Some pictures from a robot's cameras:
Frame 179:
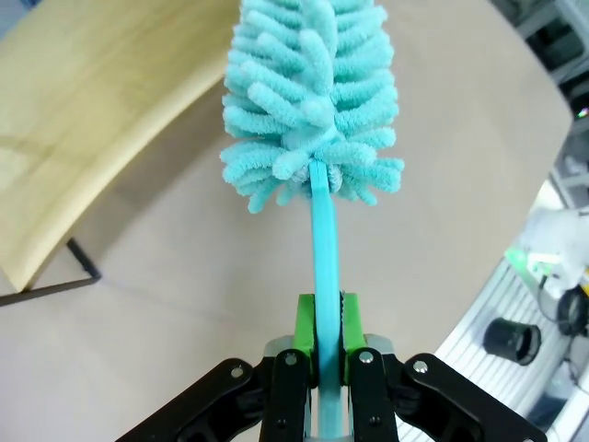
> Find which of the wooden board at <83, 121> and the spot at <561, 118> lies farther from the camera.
The spot at <561, 118>.
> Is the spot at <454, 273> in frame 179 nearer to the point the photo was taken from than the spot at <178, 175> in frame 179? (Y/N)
N.
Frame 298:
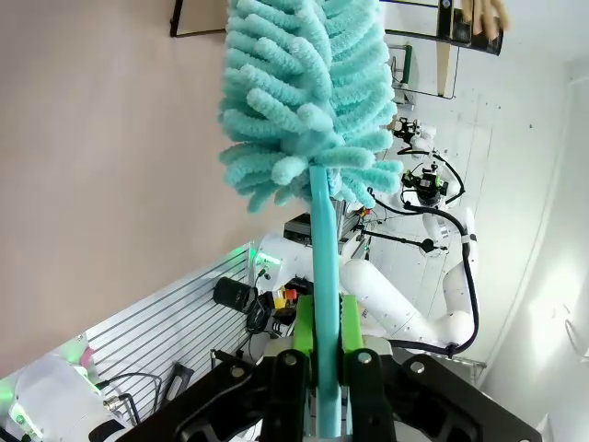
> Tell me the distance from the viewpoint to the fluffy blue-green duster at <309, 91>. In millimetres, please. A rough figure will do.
Approx. 120 millimetres.
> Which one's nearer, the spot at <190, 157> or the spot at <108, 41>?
The spot at <108, 41>.
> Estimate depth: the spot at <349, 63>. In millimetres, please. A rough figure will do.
Approx. 125 millimetres.
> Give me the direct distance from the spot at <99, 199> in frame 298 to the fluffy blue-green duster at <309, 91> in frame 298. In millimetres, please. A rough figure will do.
Approx. 327 millimetres.
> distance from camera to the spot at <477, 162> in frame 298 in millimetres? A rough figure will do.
Approx. 3099 millimetres.
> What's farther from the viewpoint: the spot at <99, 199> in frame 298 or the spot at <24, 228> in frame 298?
The spot at <99, 199> in frame 298.
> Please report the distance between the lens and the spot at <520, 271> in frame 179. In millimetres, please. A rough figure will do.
Approx. 590 millimetres.
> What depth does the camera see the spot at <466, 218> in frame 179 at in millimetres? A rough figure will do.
Approx. 422 millimetres.
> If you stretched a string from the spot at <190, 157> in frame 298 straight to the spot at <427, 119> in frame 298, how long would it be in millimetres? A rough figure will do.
Approx. 3314 millimetres.
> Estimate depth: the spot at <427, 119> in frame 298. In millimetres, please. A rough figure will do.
Approx. 3224 millimetres.
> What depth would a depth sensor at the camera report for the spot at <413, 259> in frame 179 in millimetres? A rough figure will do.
Approx. 403 millimetres.
